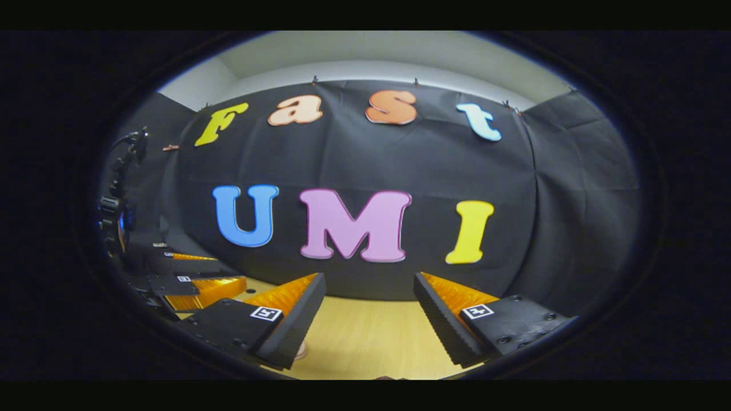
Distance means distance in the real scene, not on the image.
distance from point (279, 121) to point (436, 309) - 75.4 centimetres
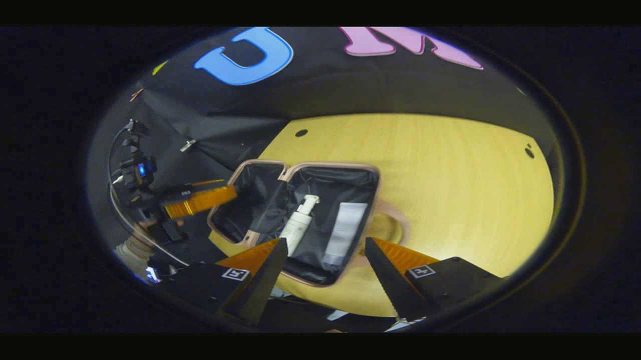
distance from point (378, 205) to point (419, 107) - 39.2 centimetres
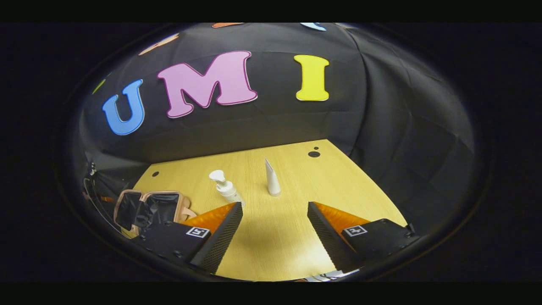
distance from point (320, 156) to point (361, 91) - 46.9 centimetres
